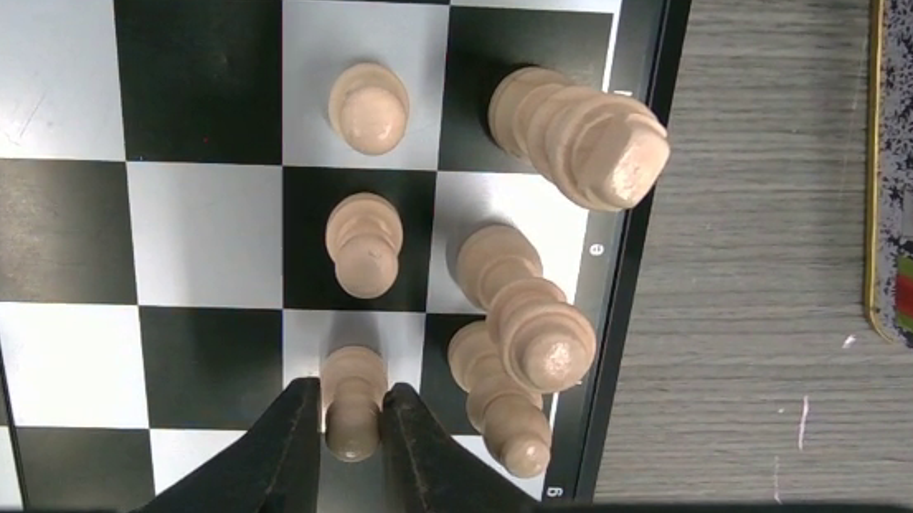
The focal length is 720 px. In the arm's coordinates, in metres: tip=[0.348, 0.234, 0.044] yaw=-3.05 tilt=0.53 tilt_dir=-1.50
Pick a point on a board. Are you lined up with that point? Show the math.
Board: at (12, 165)
Where the gripper would land: (346, 397)
Offset right in the picture ≈ -0.067 m
Offset up in the picture ≈ 0.046 m
Picture right, in the arm's axes = (cos(yaw), sin(yaw)) = (cos(-3.05), sin(-3.05)) = (-0.996, -0.091)
Picture up, in the arm's axes = (-sin(yaw), cos(yaw)) = (0.091, -0.996)
Move = offset right · picture right + offset up · picture up = -0.067 · (-0.996, -0.091) + 0.046 · (0.091, -0.996) = (0.071, -0.040) m
Goal = tip + move = (0.348, 0.234) + (0.071, -0.040) = (0.419, 0.194) m
Length of the move = √(0.071² + (-0.040)²) = 0.081 m
Lined up (within 0.02 m)? 0.081 ≥ 0.02, so no
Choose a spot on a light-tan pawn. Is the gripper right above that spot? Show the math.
Light-tan pawn: at (502, 404)
Where the gripper would land: (346, 397)
Offset right in the picture ≈ 0.029 m
Offset up in the picture ≈ 0.006 m
Picture right, in the arm's axes = (cos(yaw), sin(yaw)) = (cos(-3.05), sin(-3.05)) = (-0.996, -0.091)
Picture up, in the arm's axes = (-sin(yaw), cos(yaw)) = (0.091, -0.996)
Move = offset right · picture right + offset up · picture up = 0.029 · (-0.996, -0.091) + 0.006 · (0.091, -0.996) = (-0.028, -0.009) m
Goal = tip + move = (0.348, 0.234) + (-0.028, -0.009) = (0.320, 0.225) m
Length of the move = √((-0.028)² + (-0.009)²) = 0.029 m
Lined up (within 0.02 m)? 0.029 ≥ 0.02, so no
